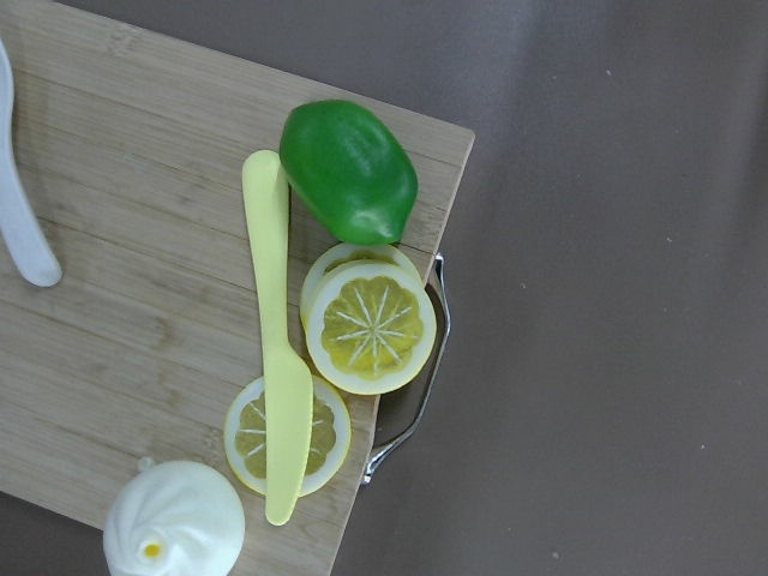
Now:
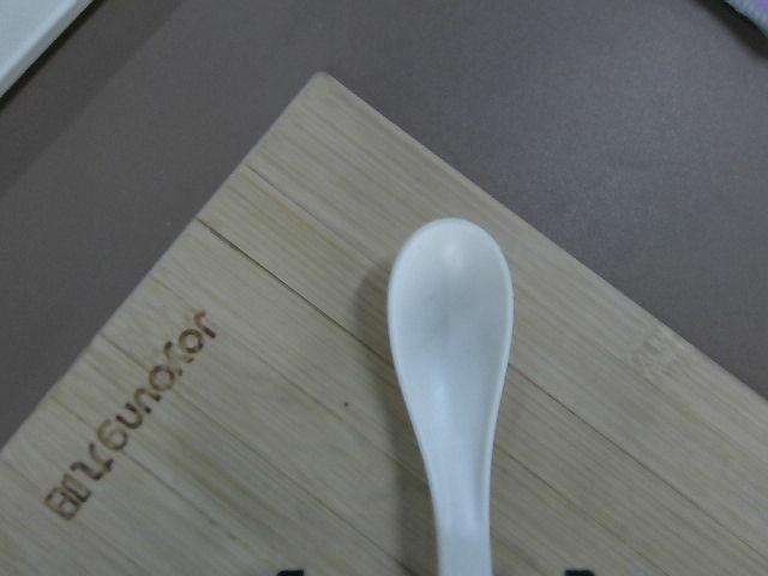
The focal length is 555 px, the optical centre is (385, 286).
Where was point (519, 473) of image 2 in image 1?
[53, 133]
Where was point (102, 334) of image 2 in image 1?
out of view
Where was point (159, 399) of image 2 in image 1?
out of view
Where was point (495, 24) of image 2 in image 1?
out of view
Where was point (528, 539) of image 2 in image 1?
[67, 167]
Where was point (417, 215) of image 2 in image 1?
out of view
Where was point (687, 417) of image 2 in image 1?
[146, 69]
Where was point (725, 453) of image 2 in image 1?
[174, 81]
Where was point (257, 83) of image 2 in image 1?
out of view
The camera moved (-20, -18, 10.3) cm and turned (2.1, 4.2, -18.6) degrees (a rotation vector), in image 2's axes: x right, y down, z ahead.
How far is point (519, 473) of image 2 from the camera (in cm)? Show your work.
In image 1: (53, 133)
Lens distortion: small
With the camera's turn undone = (53, 133) rotated by (-2.1, -4.2, 18.6) degrees = (67, 41)
Parallax in x = 67 - 519 = -452 px
Pixels from centre = 67 - 385 = -318 px
Depth = (focal length * move right - pixels from centre * move ahead) / parallax = (555 * (-20) - (-318) * 10.3) / (-452) = (-11100 - (-3275.4)) / (-452) = -7824.6 / (-452) = 17.3 cm
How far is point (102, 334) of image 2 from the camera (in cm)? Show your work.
In image 1: out of view, so can't triangulate
Depth ~ 16.9 cm
